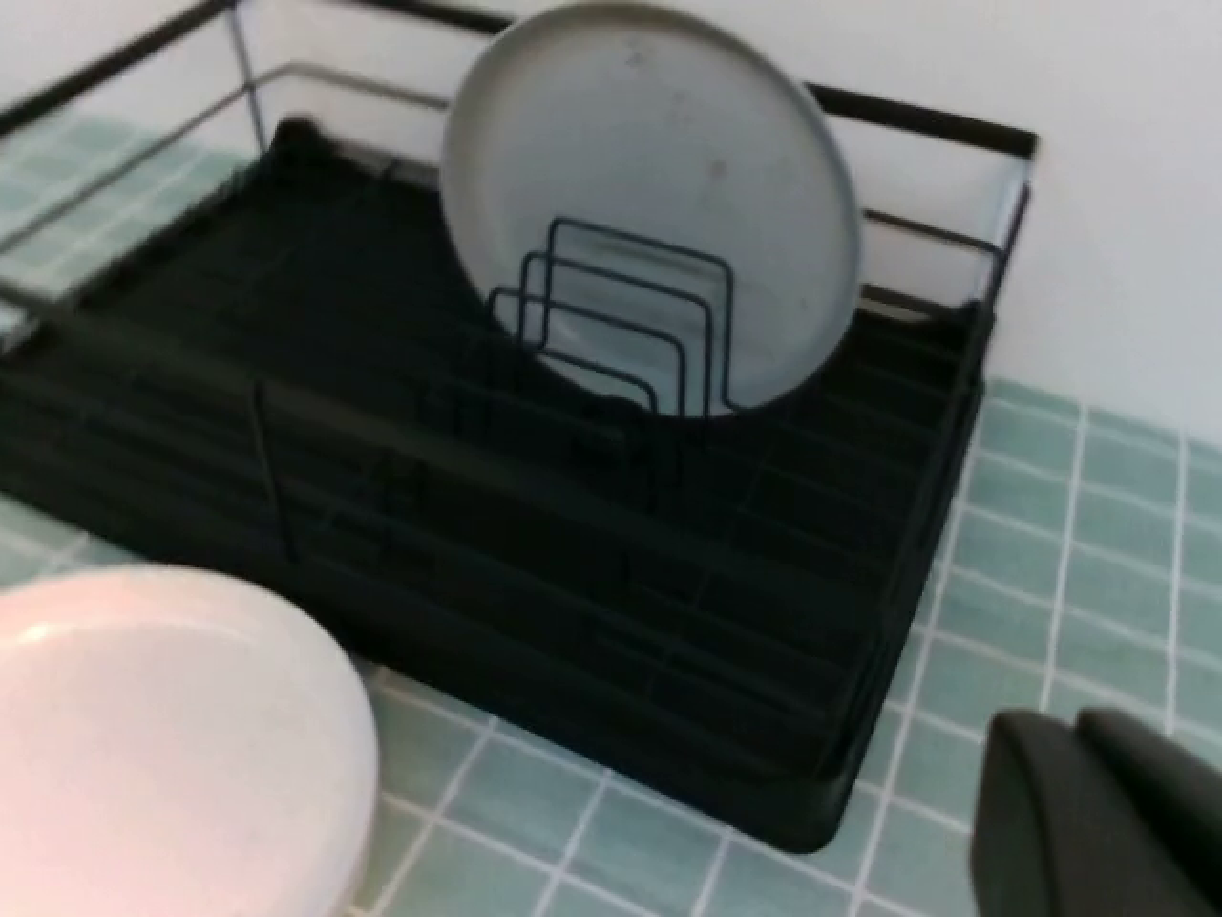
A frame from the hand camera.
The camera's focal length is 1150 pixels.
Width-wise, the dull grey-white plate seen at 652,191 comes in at 20.5 centimetres.
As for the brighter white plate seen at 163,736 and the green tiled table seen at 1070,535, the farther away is the green tiled table.
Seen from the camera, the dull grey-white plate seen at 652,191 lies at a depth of 51.8 centimetres.
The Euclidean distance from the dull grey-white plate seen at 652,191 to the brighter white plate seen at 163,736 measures 30.3 centimetres.
